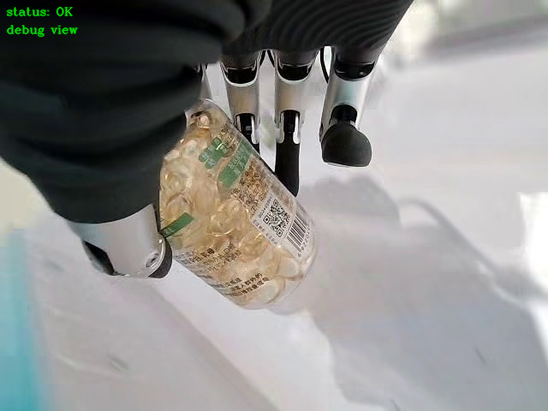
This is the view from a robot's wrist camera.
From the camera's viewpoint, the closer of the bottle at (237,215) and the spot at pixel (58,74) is the spot at pixel (58,74).
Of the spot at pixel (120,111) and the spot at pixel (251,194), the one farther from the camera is the spot at pixel (251,194).
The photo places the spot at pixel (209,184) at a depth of 9.0 centimeters.
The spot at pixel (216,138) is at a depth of 9.0 centimeters.
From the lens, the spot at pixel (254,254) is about 10.1 centimeters away.
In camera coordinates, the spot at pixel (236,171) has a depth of 9.4 centimeters.
